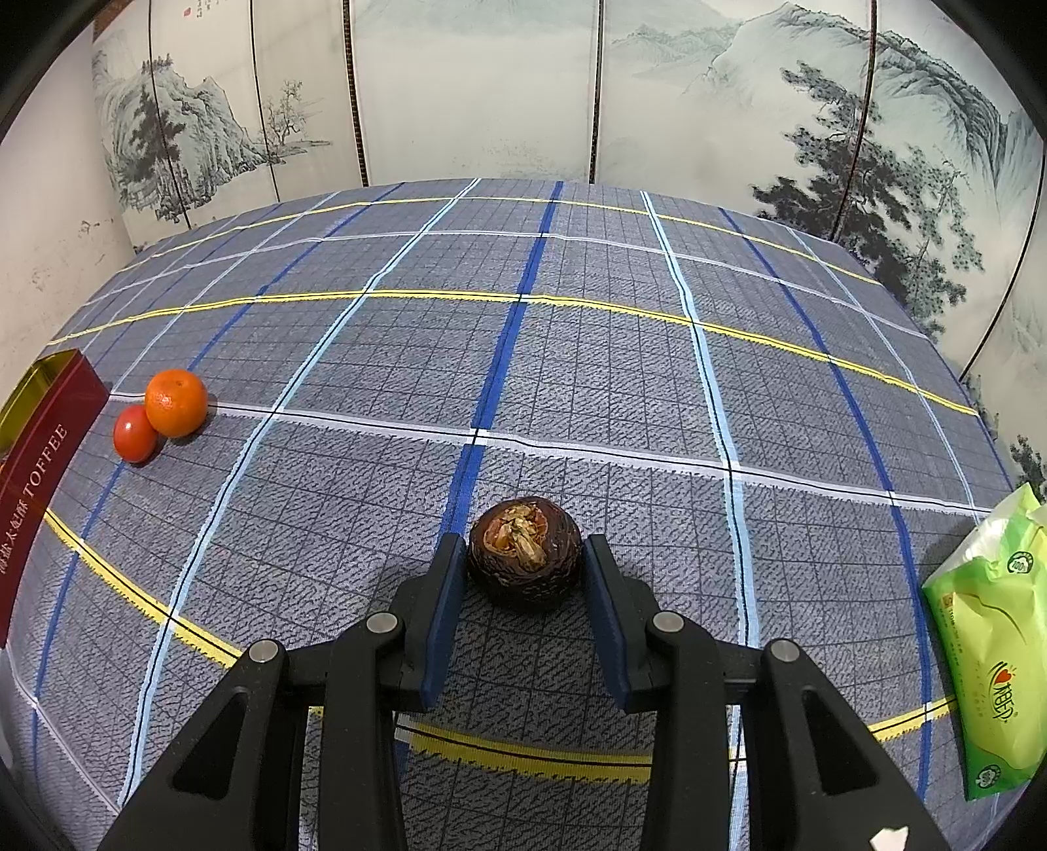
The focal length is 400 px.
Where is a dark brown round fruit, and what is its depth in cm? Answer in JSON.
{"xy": [525, 544], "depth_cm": 10.5}
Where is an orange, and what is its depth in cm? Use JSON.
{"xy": [176, 397], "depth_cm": 14.3}
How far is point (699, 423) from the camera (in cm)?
16.5
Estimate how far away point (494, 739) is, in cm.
9.0
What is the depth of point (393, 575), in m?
0.122
